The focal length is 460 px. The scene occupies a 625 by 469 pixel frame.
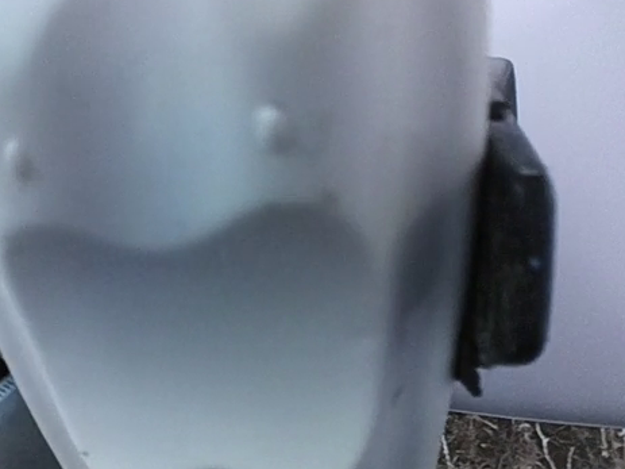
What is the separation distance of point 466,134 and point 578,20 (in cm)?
60.4

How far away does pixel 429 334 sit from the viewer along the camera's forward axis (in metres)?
0.049

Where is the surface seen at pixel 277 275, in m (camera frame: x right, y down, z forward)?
(-0.003, 0.004, 0.044)

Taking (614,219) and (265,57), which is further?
(614,219)

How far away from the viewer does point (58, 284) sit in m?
0.039

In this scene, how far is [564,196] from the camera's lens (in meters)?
0.556

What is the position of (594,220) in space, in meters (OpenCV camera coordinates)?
(0.387, -0.023, 0.555)

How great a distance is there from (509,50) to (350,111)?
22.85 inches

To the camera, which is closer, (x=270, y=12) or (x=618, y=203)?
(x=270, y=12)

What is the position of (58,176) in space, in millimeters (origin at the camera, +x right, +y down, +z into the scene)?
(-22, -5, 36)

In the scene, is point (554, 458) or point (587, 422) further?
point (587, 422)

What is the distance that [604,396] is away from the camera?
2.063 ft

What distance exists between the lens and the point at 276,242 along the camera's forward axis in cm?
4.3

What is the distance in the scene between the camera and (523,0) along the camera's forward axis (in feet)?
1.593

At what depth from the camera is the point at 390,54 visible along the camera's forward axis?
0.033 m

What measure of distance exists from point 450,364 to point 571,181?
0.599m

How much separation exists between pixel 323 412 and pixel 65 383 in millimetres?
29

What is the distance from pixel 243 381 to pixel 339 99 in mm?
30

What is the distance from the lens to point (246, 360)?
0.046 meters

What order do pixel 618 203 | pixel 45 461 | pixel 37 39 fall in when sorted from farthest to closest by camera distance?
pixel 618 203, pixel 45 461, pixel 37 39

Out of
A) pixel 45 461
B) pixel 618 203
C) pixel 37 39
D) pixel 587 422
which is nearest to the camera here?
pixel 37 39

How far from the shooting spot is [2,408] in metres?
0.567
